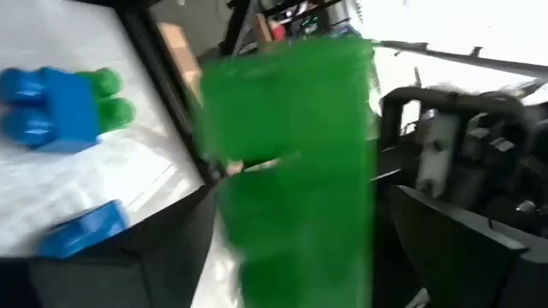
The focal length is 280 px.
What vertical jog, in the gripper's frame, puts the fingertips in line with the green block seen at (291,162) (millimetres)? Roughly is fine. Reply in plain English.
Aligning the fingers with the green block seen at (291,162), as seen in the wrist camera, takes a vertical move of 24 millimeters up.
How far must the arm move sideways so the gripper is aligned with the green block seen at (291,162) (millimetres)? Roughly is fine. Reply in plain English.
With respect to the gripper tips, the lateral displacement of the green block seen at (291,162) is 5 millimeters left.
How far does the camera sit from the green block seen at (291,162) (millimetres)? Roughly is fine. Reply in plain English.
The green block seen at (291,162) lies at roughly 83 millimeters from the camera.
